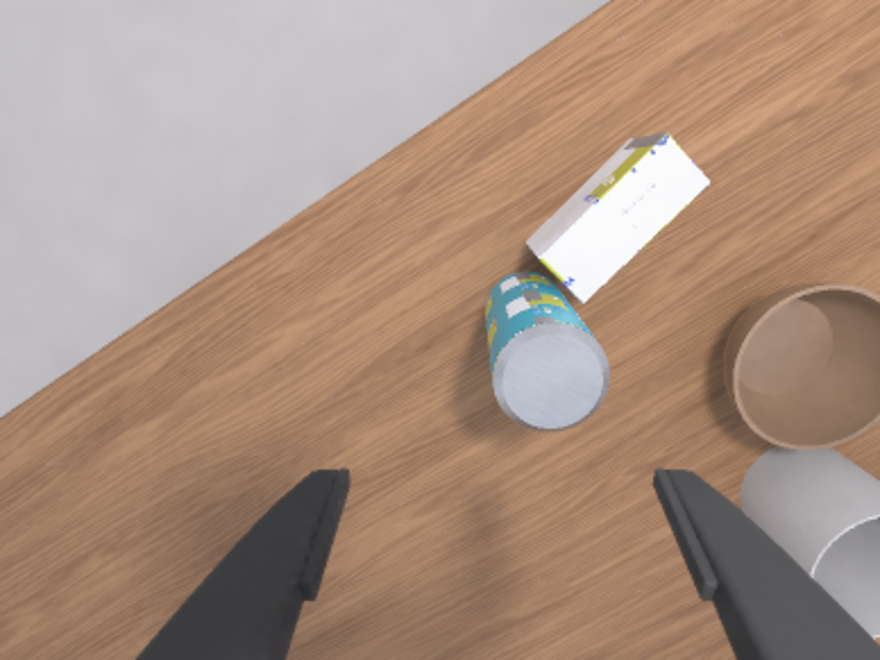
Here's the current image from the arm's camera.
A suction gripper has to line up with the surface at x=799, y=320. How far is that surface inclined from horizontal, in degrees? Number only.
0
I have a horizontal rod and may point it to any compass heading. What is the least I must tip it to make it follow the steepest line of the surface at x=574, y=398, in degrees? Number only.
0
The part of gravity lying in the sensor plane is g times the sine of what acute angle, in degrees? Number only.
17
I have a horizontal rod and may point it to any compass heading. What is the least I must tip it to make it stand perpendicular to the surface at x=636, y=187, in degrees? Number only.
89
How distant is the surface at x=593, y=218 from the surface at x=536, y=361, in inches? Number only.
4
